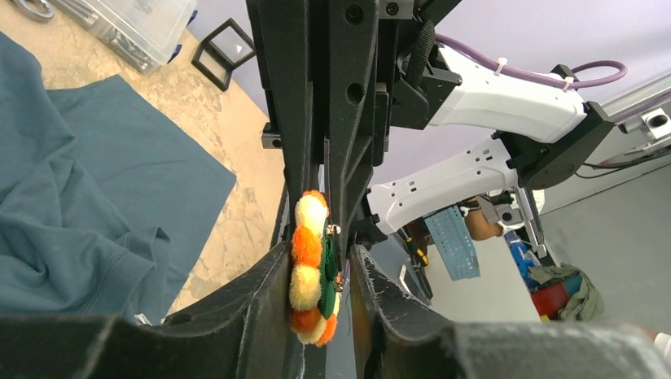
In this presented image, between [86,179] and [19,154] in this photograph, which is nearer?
[19,154]

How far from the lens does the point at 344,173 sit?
162 millimetres

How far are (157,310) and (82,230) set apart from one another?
100mm

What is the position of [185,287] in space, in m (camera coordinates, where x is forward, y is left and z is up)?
(0.376, 0.161, -0.105)

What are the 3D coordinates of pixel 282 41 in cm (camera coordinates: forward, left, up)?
(15.5, 2.3, 6.5)

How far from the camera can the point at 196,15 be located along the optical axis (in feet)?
1.971

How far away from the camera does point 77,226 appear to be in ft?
1.003

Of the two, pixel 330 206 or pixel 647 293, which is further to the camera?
pixel 647 293

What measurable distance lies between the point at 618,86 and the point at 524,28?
25.1 centimetres

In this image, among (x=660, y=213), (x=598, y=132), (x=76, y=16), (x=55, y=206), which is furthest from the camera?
(x=660, y=213)

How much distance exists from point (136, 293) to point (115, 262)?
42 millimetres

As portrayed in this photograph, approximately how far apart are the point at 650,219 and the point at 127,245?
3355 millimetres

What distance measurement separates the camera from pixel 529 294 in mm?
2526

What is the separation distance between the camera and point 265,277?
101 mm

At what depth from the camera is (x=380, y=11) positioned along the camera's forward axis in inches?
6.61

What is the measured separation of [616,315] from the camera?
2.351m

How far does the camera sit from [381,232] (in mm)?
506
